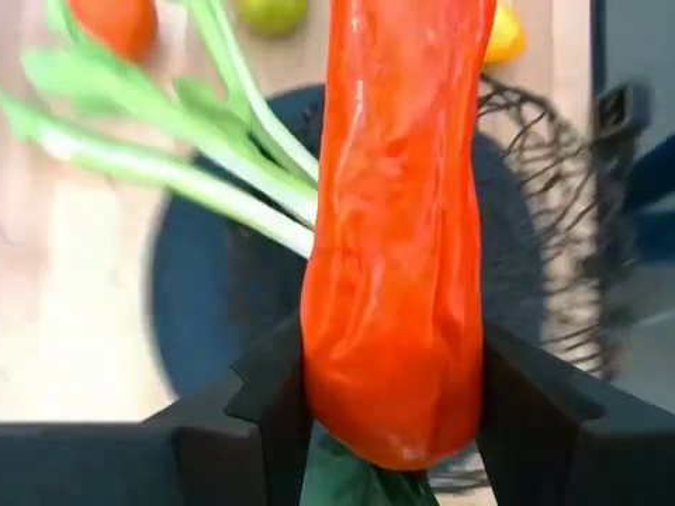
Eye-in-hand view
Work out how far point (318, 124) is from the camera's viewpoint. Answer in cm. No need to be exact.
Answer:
roughly 34 cm
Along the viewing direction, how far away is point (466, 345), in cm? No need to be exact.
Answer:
roughly 8 cm
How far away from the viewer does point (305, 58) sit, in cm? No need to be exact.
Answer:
roughly 44 cm
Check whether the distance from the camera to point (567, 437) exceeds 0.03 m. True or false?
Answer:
true
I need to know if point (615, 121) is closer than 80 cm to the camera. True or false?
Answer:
true
